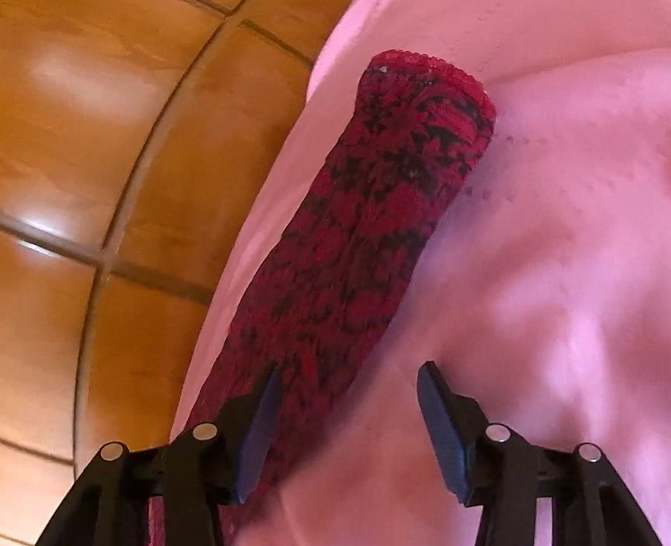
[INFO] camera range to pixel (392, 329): 134 mm
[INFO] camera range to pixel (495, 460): 65 mm
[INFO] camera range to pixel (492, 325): 98 mm
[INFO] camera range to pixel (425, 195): 116 mm
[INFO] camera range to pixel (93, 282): 356 mm
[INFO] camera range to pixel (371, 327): 129 mm
